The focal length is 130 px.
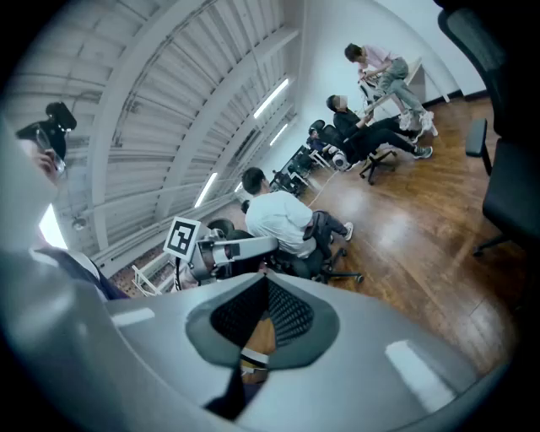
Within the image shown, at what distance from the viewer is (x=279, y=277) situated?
3.84 inches

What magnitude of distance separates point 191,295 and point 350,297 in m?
0.10

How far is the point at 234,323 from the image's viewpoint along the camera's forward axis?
0.07 meters

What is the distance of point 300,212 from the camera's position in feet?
2.68

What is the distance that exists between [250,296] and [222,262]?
110 millimetres

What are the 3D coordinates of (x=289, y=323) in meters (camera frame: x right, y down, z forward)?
(0.014, 0.078, 0.072)

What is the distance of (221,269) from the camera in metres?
0.18

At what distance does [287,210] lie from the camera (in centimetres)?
81.9

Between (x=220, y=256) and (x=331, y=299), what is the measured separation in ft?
0.53

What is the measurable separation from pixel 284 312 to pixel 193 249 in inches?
6.41

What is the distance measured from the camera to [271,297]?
96mm

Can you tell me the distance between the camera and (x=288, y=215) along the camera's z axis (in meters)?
0.81

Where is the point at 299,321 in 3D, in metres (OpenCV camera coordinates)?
(0.018, 0.067, 0.064)

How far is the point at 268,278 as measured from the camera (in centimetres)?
9.7

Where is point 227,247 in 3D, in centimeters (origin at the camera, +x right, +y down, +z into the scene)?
(-6.5, 5.4, 18.4)

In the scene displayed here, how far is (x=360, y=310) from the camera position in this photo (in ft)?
0.15

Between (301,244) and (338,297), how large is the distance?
2.622ft
